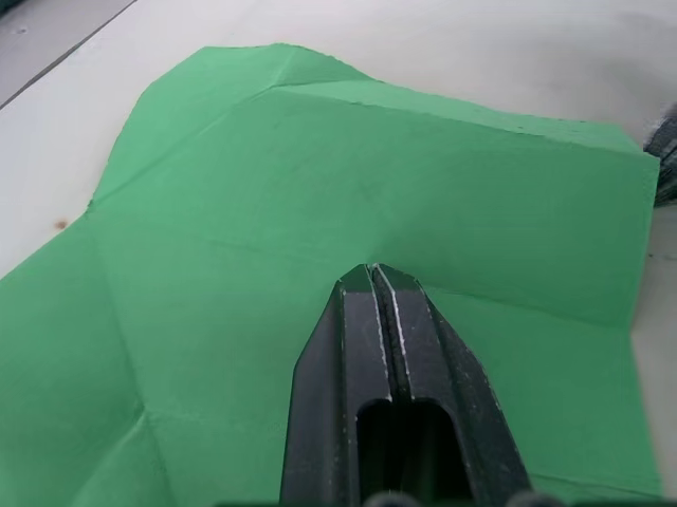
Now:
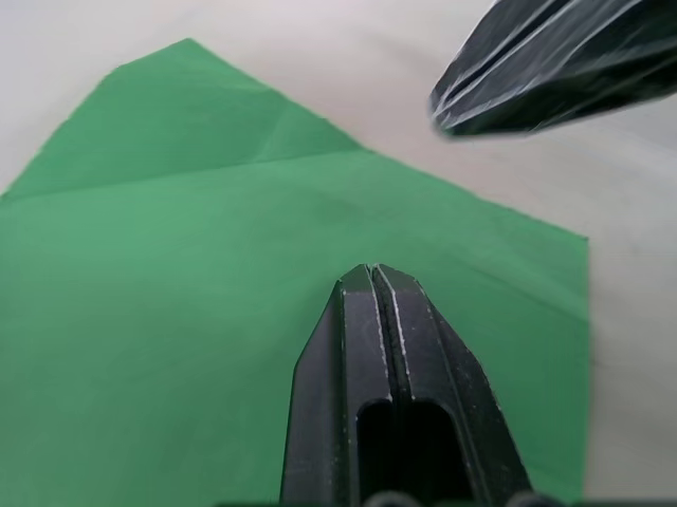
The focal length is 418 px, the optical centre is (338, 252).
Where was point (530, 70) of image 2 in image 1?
moved
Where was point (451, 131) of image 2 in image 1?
moved
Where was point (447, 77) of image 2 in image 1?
moved
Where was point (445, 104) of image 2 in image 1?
moved
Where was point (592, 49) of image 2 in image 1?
moved
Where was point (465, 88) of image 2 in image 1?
moved
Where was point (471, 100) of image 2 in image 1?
moved
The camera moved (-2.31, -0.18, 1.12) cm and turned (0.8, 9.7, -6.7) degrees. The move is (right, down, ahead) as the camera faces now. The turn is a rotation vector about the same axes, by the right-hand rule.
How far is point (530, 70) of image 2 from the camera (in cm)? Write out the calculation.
Match in image 1: it moved, so can't triangulate
Depth by eye ~ 6.7 cm
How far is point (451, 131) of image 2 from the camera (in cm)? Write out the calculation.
Match in image 1: it moved, so can't triangulate
Depth by eye ~ 7.9 cm
